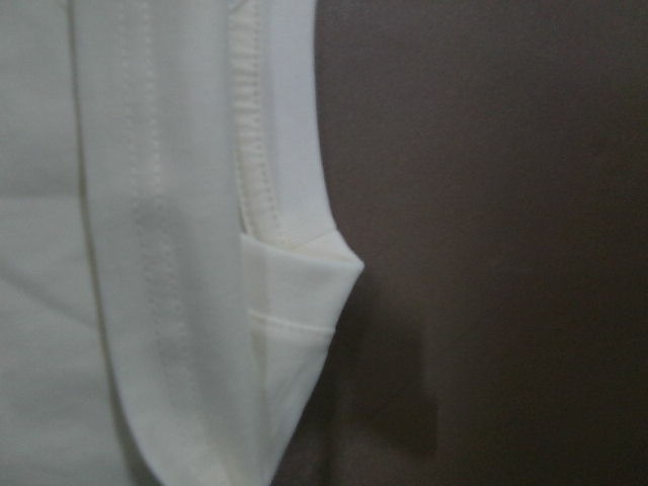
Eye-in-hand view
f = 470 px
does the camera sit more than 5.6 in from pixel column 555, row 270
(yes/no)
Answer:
Yes
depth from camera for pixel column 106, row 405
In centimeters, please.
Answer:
13.0 cm
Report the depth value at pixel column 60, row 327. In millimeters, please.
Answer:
125 mm
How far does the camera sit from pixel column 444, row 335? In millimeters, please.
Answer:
168 mm
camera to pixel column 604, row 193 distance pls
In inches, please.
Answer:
7.6 in
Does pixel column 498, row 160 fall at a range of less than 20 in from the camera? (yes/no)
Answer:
Yes
